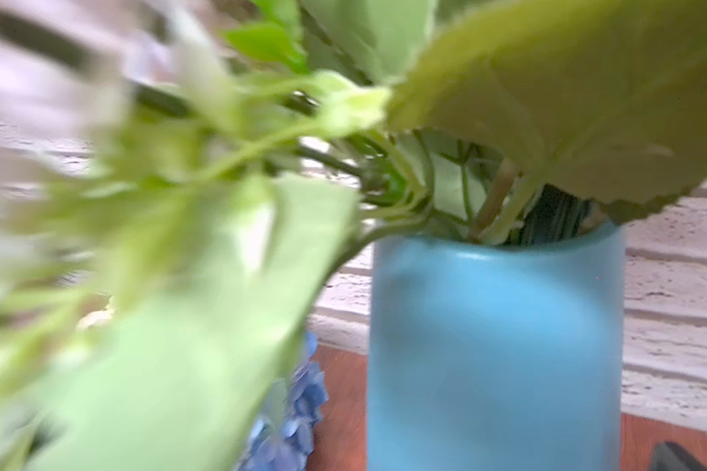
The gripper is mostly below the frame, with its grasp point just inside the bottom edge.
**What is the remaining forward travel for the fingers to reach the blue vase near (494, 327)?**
2.2 centimetres

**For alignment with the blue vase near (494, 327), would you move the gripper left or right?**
right

